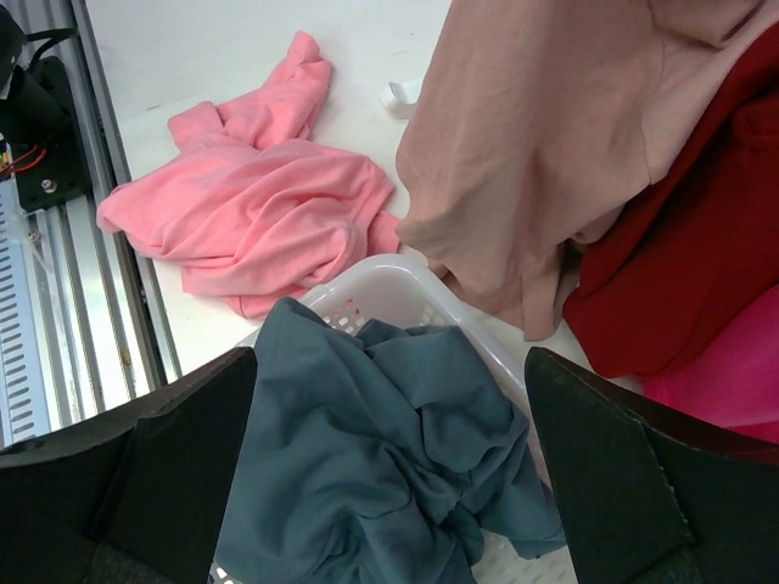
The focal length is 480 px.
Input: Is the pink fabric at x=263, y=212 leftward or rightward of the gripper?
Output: left
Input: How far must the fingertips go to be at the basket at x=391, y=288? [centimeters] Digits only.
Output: 18.6
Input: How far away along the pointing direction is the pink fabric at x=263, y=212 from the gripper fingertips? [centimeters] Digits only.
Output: 21.3
